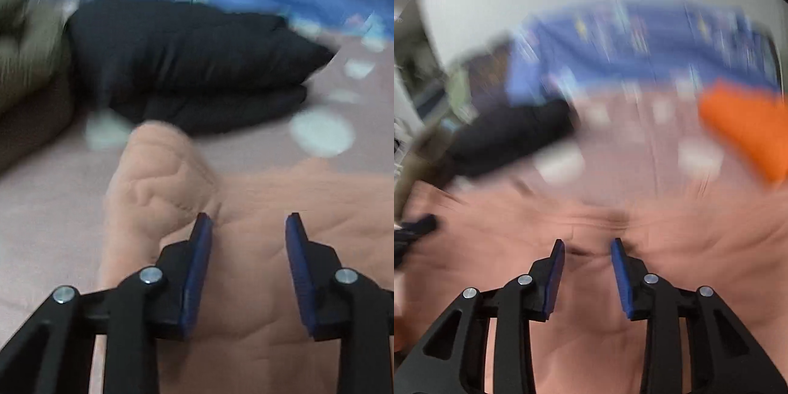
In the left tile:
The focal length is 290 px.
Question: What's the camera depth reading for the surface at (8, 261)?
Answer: approximately 17.9 centimeters

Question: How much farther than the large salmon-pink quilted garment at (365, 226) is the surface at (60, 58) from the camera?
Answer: approximately 7.9 centimeters

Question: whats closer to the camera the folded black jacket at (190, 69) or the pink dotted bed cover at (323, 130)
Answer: the folded black jacket

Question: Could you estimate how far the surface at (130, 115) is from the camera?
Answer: approximately 21.3 centimeters

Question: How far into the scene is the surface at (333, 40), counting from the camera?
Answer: approximately 54.7 centimeters

